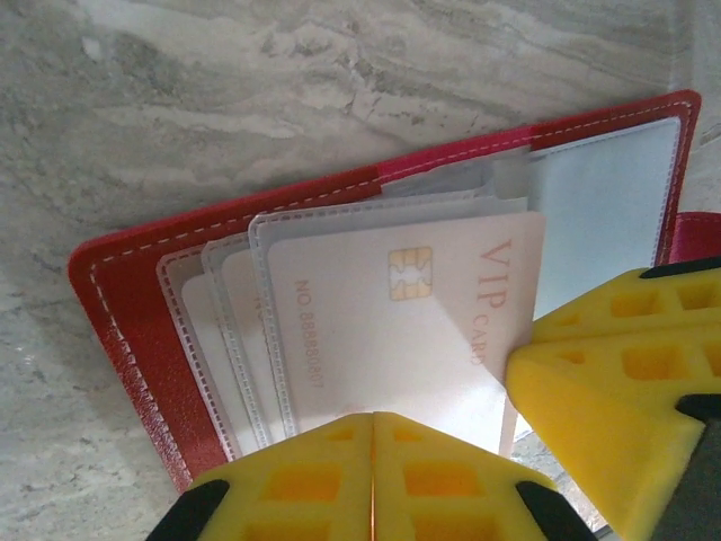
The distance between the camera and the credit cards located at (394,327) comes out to four inches.
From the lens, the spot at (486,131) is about four inches away.
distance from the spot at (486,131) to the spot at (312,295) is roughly two inches
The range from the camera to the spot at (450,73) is four inches.
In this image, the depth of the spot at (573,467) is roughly four inches.
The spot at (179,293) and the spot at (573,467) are three inches apart.
